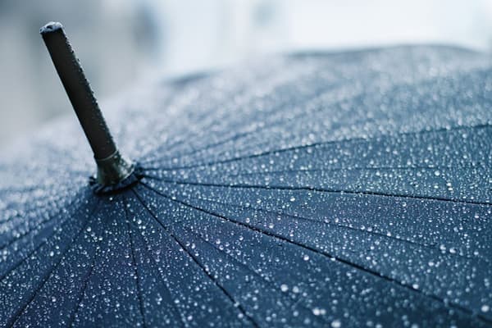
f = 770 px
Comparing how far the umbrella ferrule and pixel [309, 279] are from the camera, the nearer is pixel [309, 279].
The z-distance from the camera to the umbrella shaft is 33.4 cm.
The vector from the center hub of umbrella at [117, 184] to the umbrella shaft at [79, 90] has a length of 4.7 cm.
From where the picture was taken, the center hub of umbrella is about 35.1 cm away.
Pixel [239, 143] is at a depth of 38.0 cm.
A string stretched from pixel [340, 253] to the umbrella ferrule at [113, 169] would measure 11.3 cm.
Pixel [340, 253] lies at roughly 30.6 cm from the camera.
